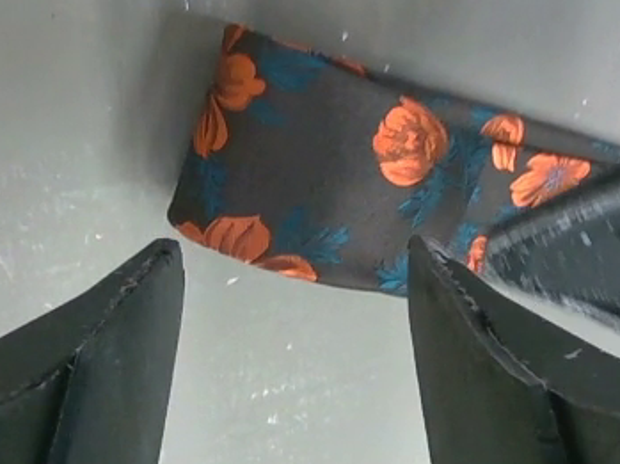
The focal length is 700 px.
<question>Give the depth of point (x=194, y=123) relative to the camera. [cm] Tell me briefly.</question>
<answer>Relative to the camera, point (x=194, y=123) sits at a depth of 21.7 centimetres.</answer>
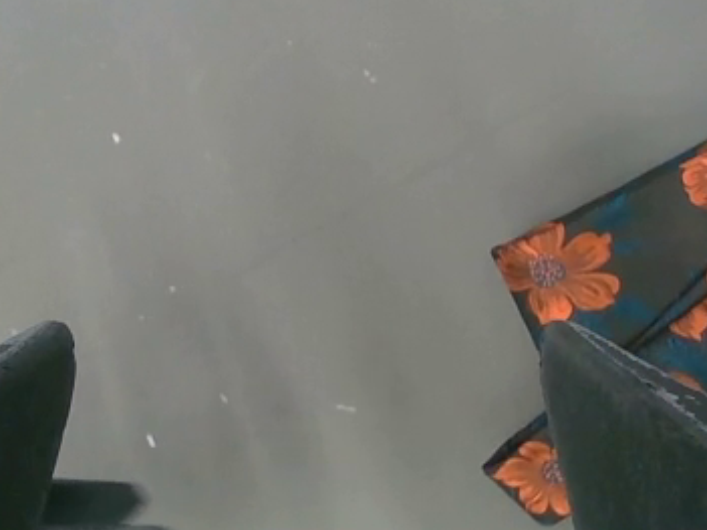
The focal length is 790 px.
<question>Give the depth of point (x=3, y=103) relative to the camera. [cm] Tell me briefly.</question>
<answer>Relative to the camera, point (x=3, y=103) sits at a depth of 54.7 centimetres.</answer>
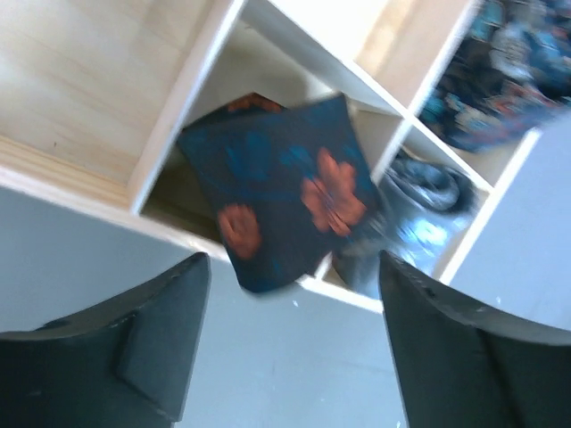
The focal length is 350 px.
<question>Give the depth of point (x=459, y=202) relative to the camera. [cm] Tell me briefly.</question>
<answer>Relative to the camera, point (x=459, y=202) sits at a depth of 20.0 centimetres.</answer>
